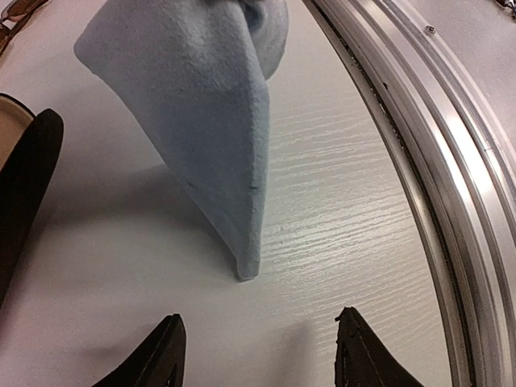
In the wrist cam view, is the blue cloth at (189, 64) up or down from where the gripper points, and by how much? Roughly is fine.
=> 3 inches up
